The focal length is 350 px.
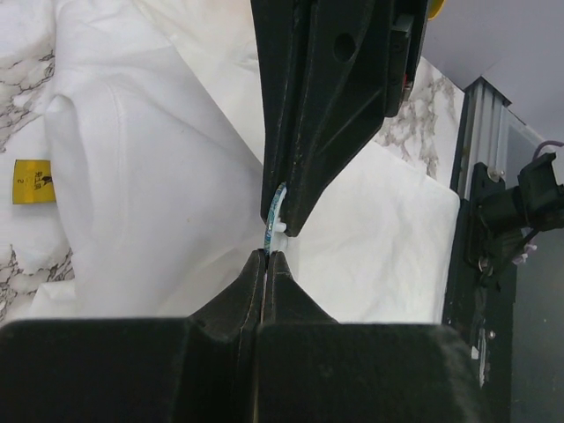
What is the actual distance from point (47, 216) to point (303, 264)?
9.46 inches

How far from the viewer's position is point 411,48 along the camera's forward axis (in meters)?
0.156

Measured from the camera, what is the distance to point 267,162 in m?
0.152

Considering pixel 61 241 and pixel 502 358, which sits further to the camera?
pixel 502 358

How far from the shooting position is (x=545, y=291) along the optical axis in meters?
0.567

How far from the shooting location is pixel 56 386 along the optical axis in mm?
30

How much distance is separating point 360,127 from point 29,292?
0.876ft

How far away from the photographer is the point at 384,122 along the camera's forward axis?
1.694 ft

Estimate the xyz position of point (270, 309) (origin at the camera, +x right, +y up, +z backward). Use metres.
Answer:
(-0.003, -0.023, -0.084)

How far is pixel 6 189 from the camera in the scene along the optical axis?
272mm

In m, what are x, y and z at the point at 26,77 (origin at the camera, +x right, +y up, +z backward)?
(-0.229, 0.123, -0.304)

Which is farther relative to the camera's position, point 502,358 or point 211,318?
point 502,358

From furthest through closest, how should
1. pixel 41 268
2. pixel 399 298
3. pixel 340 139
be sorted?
1. pixel 399 298
2. pixel 41 268
3. pixel 340 139

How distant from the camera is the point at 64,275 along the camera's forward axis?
0.892ft

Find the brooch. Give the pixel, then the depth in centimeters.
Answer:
[274,216], 15.0 centimeters

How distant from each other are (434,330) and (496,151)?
72.7cm

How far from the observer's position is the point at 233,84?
1.328 ft

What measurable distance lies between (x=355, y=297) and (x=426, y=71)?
45.1cm

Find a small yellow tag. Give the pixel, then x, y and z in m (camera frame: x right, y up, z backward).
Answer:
(34, 181), at (-0.201, 0.028, -0.275)
